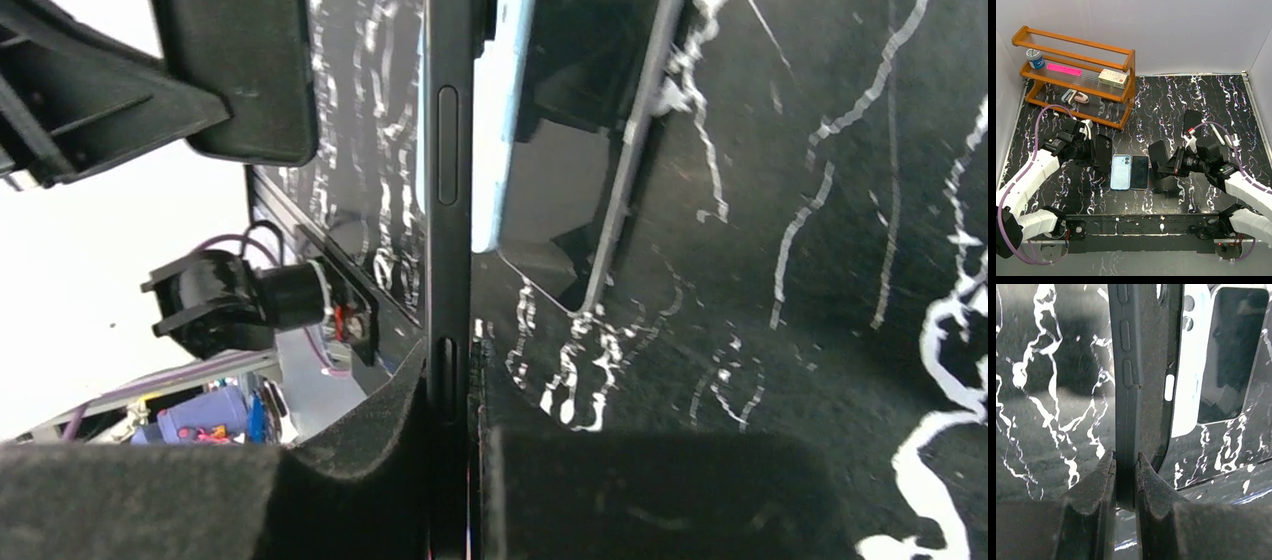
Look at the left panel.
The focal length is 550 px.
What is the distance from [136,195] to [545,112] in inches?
24.46

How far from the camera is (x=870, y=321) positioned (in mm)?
156

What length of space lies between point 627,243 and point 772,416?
82mm

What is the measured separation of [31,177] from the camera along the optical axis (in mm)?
257

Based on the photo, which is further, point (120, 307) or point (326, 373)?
point (326, 373)

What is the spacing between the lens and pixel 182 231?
711 mm

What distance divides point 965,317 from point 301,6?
10.97 inches

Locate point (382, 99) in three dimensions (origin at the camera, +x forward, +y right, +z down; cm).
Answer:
(37.5, -7.6, -12.3)

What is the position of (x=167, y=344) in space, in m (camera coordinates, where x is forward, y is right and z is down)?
(0.458, -0.278, 0.054)

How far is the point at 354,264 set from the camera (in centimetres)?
48.9

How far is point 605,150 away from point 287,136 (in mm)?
170

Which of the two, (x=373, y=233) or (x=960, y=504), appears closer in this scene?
(x=960, y=504)

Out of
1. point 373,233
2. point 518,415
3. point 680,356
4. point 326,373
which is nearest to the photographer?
point 518,415

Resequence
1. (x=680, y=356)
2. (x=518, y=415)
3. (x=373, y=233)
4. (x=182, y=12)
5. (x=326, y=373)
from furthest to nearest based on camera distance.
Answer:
(x=326, y=373), (x=373, y=233), (x=182, y=12), (x=680, y=356), (x=518, y=415)

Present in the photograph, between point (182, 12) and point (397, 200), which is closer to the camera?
point (182, 12)

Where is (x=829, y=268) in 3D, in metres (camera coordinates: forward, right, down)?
(0.162, 0.099, -0.004)

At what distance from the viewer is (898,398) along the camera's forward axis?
154mm

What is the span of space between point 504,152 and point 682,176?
0.323ft

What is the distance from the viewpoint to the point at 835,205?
158 millimetres

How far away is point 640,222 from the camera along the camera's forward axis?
214 millimetres

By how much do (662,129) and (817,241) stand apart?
0.214ft

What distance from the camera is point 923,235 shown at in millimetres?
142

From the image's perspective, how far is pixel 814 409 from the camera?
0.174 m
